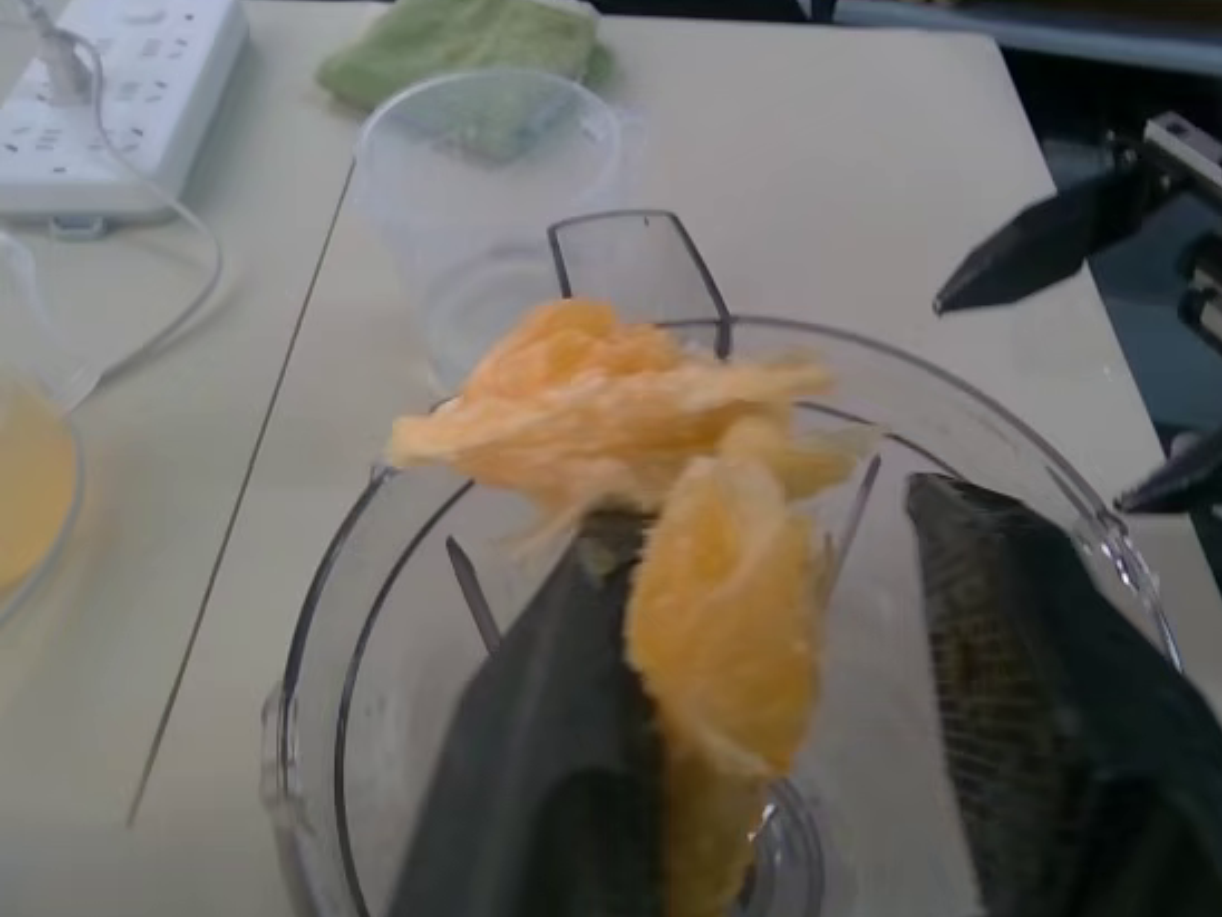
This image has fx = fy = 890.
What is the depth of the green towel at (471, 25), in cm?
51.2
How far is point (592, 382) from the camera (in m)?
0.099
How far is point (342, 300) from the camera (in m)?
0.398
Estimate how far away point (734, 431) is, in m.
0.090
